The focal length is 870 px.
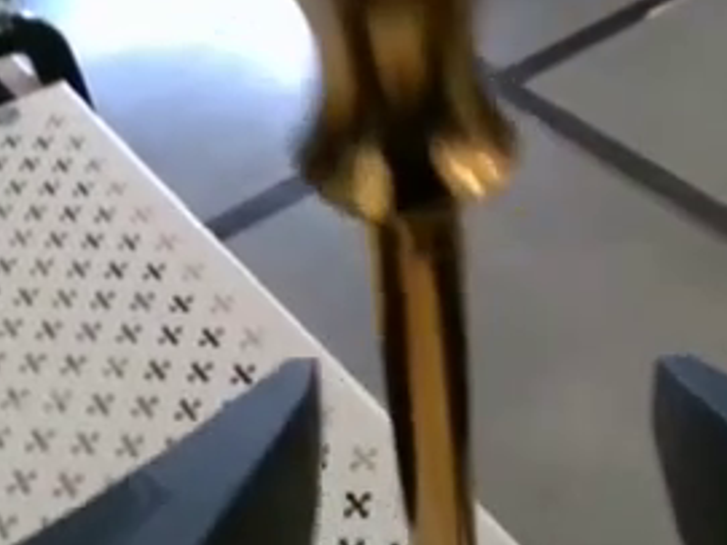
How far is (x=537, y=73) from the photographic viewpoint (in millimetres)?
1942

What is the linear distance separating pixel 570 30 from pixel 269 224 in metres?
0.93

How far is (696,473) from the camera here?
0.09 meters

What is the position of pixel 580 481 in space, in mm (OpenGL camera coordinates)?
(317, -304, -1254)

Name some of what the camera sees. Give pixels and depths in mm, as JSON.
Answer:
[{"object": "gold candlestick", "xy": [409, 237], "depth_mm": 63}]

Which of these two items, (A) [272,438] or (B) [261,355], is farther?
(B) [261,355]

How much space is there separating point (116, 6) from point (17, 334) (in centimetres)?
215.3

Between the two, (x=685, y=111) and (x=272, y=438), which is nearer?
(x=272, y=438)

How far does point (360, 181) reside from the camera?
62 mm

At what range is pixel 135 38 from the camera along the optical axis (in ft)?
6.88

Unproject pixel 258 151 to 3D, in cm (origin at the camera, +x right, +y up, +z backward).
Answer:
(-20.7, 24.4, -177.5)

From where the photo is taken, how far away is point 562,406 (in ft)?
4.41

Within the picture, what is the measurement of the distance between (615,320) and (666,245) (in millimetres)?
210

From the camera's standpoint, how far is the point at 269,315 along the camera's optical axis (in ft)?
0.77

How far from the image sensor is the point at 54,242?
10.33 inches

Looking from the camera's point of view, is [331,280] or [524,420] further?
[331,280]

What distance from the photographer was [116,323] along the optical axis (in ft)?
0.78
